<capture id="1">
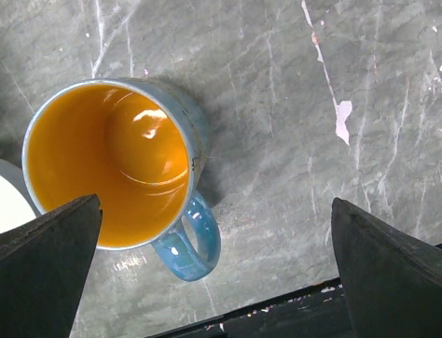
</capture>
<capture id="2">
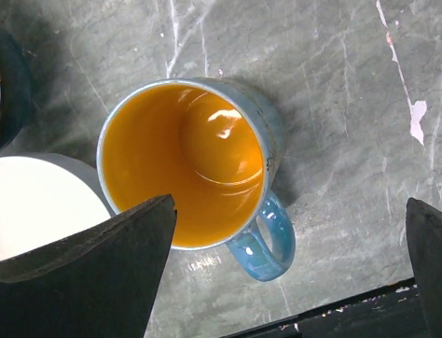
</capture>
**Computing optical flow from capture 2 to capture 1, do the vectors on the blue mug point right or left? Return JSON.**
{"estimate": "left"}

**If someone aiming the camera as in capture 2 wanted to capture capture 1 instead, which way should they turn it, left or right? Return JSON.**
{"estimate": "right"}

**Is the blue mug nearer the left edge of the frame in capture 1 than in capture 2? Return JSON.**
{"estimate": "yes"}

